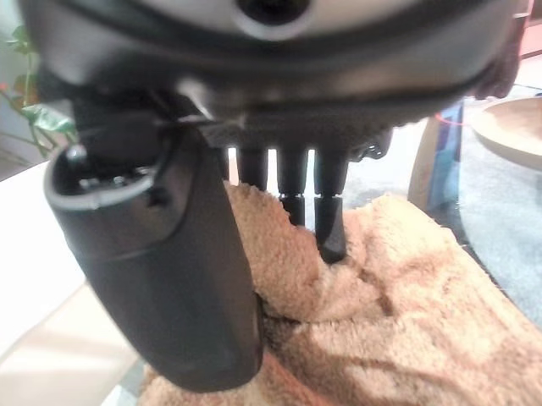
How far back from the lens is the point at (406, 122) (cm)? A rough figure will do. 6
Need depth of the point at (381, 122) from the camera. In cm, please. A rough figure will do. 6
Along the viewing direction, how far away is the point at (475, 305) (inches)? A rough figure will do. 3
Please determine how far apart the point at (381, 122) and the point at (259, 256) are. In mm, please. 50
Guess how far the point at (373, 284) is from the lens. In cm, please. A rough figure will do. 9
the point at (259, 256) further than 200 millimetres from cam No.
